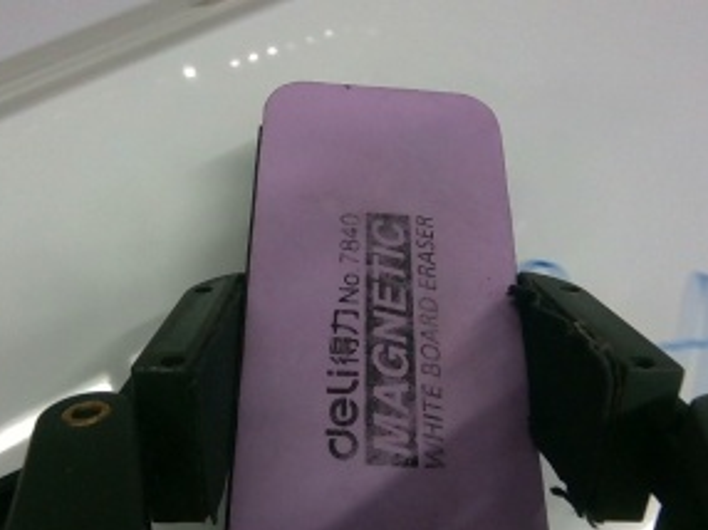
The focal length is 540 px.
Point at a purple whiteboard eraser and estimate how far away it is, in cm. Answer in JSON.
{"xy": [389, 489], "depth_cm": 7.7}
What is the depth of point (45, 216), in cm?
13.0
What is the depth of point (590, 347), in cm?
7.0
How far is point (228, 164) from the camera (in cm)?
13.9
